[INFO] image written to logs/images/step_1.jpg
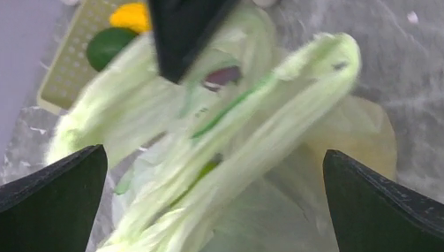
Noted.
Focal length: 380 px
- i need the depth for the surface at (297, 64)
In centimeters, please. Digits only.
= 17.8
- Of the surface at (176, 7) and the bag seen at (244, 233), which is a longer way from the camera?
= bag seen at (244, 233)
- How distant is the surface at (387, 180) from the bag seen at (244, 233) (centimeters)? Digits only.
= 17.6
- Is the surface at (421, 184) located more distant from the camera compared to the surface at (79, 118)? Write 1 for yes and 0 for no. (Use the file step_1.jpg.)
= 1
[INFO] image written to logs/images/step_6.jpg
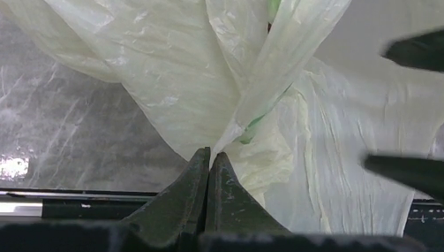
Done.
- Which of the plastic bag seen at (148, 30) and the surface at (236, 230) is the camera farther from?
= plastic bag seen at (148, 30)
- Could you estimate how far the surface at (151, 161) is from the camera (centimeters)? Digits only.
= 28.9
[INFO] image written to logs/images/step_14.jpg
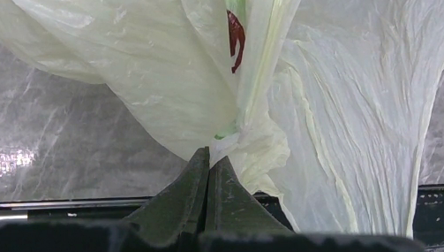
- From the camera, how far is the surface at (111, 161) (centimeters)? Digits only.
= 27.8
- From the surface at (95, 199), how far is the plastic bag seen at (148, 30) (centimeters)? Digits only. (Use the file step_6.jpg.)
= 15.6
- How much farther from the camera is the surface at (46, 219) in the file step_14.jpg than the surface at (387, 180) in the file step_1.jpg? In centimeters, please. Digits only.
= 15.8
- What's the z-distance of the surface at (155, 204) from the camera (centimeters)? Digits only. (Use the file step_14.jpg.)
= 9.1
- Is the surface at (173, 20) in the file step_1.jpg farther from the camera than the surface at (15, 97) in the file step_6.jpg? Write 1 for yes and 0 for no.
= 0
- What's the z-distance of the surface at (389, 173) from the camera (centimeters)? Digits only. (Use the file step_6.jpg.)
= 13.6
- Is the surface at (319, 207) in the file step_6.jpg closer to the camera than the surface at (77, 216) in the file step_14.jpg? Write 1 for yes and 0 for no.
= 1
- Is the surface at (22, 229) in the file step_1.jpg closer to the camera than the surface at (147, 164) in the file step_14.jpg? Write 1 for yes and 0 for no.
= 1
